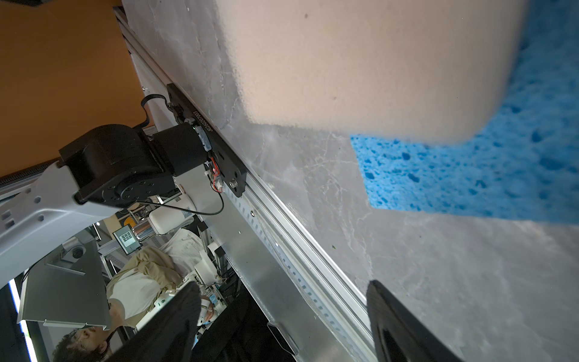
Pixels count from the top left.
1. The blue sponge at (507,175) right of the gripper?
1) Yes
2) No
1
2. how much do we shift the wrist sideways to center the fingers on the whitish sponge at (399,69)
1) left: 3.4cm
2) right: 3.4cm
2
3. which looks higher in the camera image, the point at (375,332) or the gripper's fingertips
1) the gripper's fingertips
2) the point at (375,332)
1
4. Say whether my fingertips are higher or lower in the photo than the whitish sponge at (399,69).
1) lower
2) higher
1
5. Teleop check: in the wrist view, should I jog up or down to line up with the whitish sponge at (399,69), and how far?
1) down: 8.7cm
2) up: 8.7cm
2
